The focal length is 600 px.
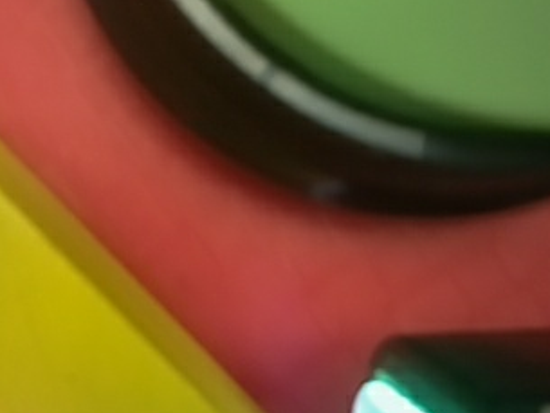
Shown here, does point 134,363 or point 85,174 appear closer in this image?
point 134,363

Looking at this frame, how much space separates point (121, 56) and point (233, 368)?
0.138ft

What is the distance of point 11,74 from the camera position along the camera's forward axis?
2.80 inches

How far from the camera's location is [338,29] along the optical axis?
47 millimetres

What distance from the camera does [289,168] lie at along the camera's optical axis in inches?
2.60

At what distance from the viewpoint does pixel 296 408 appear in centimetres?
7.9

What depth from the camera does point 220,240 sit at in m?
0.076

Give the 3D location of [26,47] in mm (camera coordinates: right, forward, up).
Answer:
(-31, 71, 20)

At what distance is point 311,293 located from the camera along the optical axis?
0.079m

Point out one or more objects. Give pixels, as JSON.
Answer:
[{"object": "small yellow wedge block", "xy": [91, 386]}]

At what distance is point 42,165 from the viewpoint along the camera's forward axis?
7.2 centimetres

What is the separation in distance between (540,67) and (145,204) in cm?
4.6

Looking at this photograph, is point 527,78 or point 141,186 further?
point 141,186

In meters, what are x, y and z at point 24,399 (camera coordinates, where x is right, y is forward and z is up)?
(-0.022, 0.051, -0.018)

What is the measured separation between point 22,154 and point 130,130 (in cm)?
1.4

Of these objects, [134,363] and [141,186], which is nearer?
[134,363]

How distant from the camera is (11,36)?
0.232 feet

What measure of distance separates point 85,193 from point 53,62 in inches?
0.67
